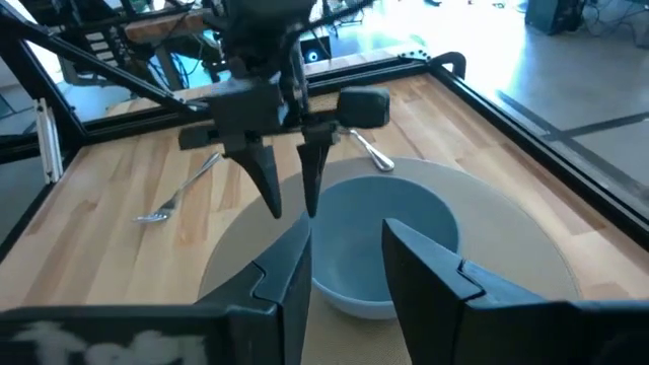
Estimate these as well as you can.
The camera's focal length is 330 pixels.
From the camera, how far is the spoon @ <381, 161>?
Answer: Maybe 48.0 centimeters.
What's nearer the camera in this picture, pixel <392, 209> or pixel <425, 318>?
Answer: Pixel <425, 318> is nearer the lens.
How far away does pixel <337, 121> sit from the point where this was shot?
Answer: 26.4 centimeters.
Distance of the spoon @ <381, 161> relative to pixel <326, 115>?
Answer: Just about 21.5 centimeters.
Depth estimate for pixel <101, 233>, please.
Answer: Looks like 44.2 centimeters.
